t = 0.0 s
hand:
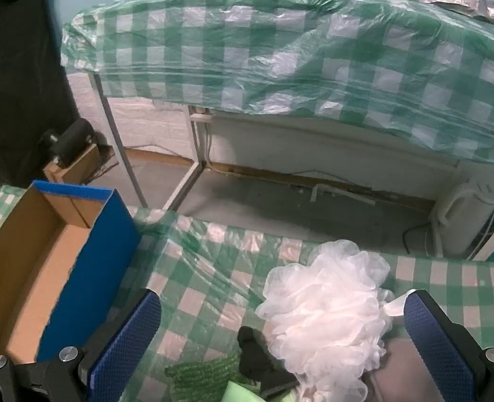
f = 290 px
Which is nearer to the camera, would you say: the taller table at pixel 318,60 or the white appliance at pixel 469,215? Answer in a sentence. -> The taller table is closer.
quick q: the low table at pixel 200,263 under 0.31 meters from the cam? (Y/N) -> N
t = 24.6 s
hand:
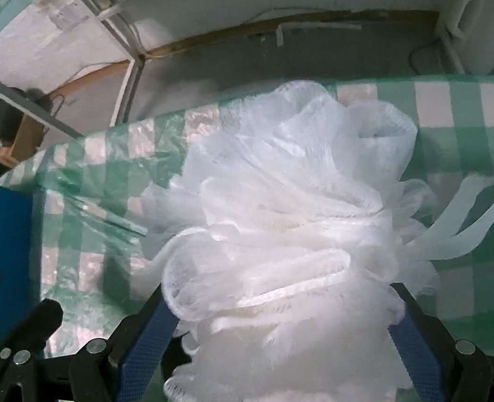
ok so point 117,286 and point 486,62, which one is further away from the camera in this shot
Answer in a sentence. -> Point 486,62 is the more distant one.
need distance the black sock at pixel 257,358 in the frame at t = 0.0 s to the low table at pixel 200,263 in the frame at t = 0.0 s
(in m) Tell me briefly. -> Best guess: 0.166 meters.
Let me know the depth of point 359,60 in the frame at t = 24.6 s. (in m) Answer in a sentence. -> That's 0.613 meters.
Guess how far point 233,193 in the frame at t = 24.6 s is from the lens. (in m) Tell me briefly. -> Looks like 0.112 meters.
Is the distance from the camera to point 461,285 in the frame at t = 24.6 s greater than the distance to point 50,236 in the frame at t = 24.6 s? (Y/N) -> N
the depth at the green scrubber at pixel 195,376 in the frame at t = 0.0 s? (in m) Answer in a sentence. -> I'd estimate 0.295 meters.
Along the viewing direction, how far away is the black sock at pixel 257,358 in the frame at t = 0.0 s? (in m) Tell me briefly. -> Roughly 0.303 meters.
